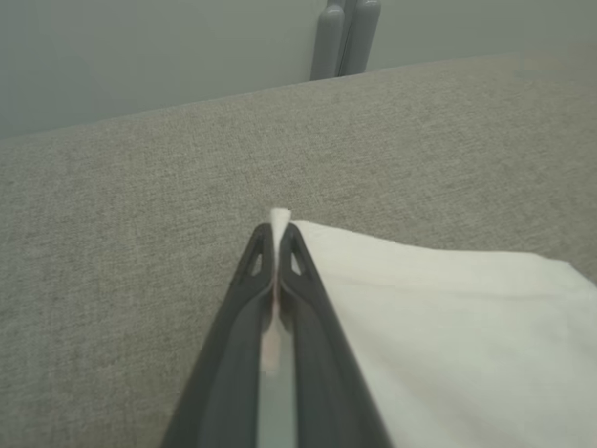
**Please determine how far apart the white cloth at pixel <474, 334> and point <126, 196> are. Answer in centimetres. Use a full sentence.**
The actual distance between the white cloth at pixel <474, 334> and point <126, 196> is close to 13.2cm.

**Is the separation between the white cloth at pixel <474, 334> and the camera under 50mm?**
No

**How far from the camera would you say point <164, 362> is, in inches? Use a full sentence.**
The estimated depth of point <164, 362> from the camera is 3.7in.

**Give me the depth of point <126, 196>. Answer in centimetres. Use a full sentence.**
Point <126, 196> appears at a camera distance of 11.9cm.

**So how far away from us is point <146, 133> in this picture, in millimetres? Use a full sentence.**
Point <146, 133> is at a depth of 136mm.

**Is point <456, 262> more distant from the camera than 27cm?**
No

